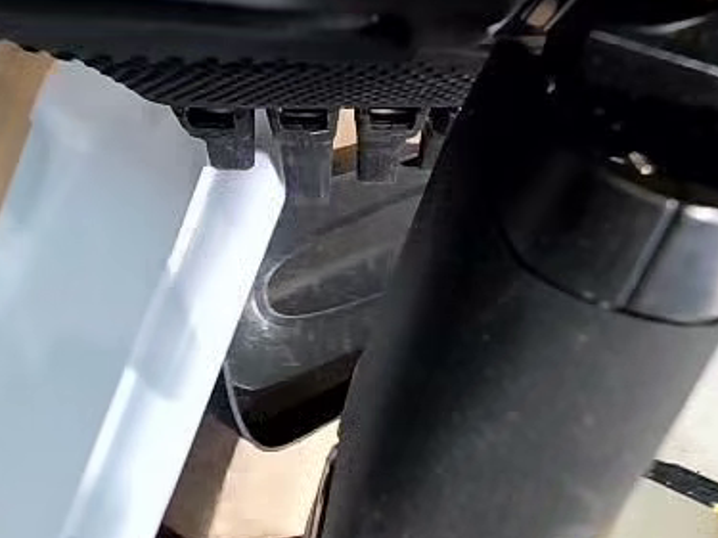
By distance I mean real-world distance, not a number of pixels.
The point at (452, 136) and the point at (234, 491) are 31.8 centimeters apart.
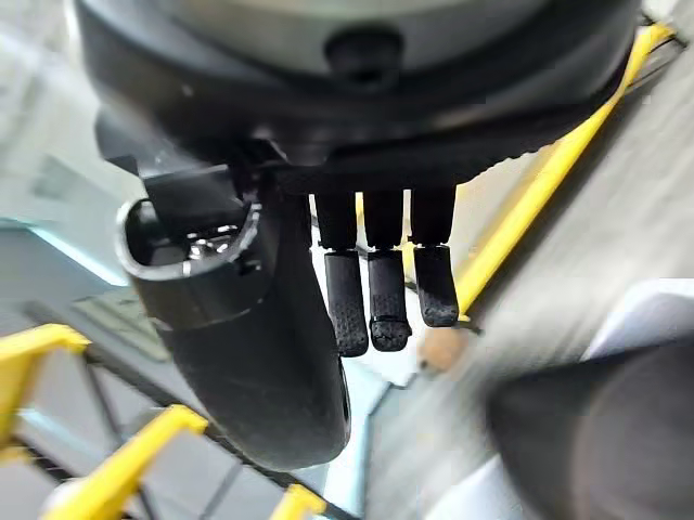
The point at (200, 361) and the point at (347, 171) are 4.9 centimeters apart.
